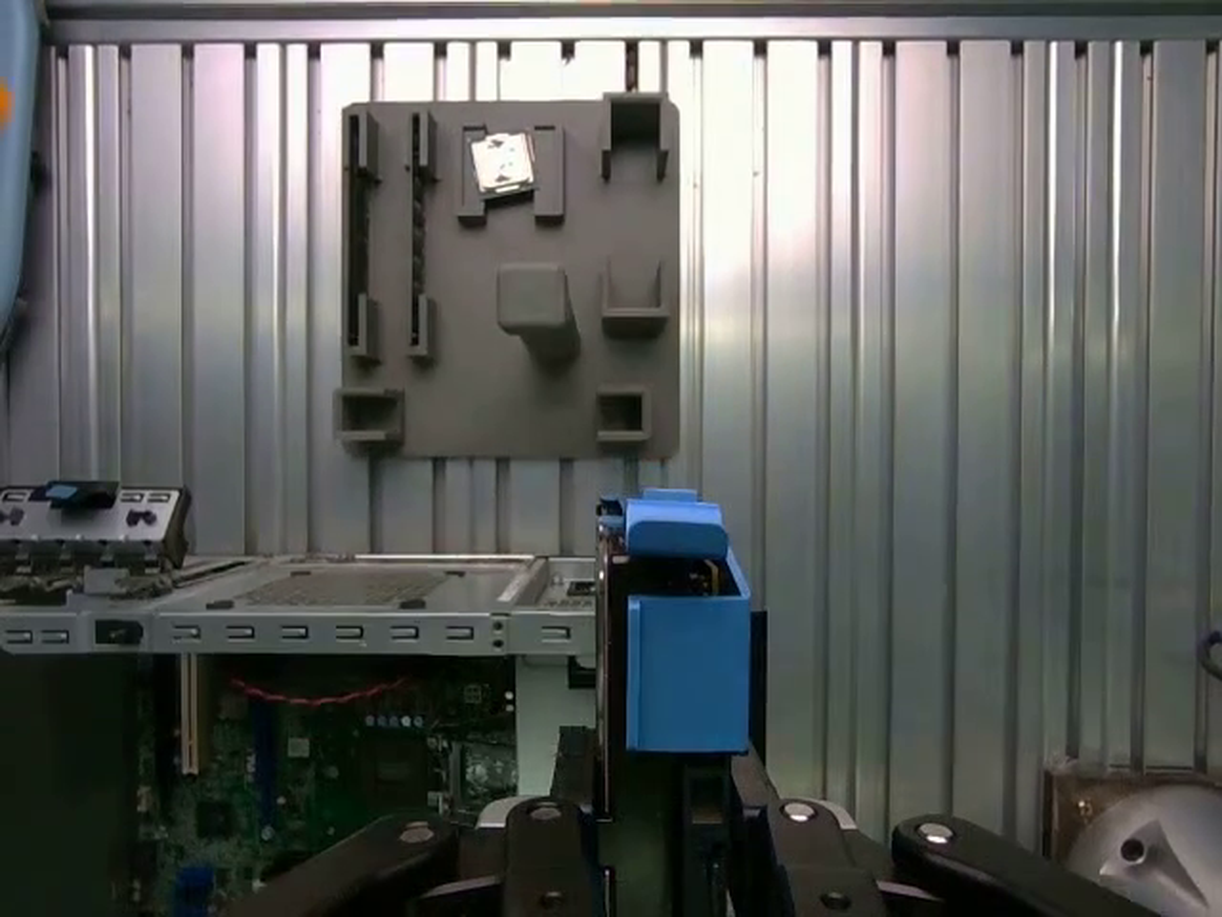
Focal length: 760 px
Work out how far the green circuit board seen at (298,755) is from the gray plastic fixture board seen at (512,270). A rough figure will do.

Around 13 inches.

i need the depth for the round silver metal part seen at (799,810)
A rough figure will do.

Around 4 inches.

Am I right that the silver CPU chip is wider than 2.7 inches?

No.

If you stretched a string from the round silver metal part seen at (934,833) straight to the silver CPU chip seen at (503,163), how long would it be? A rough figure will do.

Around 17 inches.

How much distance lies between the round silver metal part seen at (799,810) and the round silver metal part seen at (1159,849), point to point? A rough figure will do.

Around 18 inches.

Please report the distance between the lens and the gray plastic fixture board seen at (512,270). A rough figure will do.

Around 13 inches.

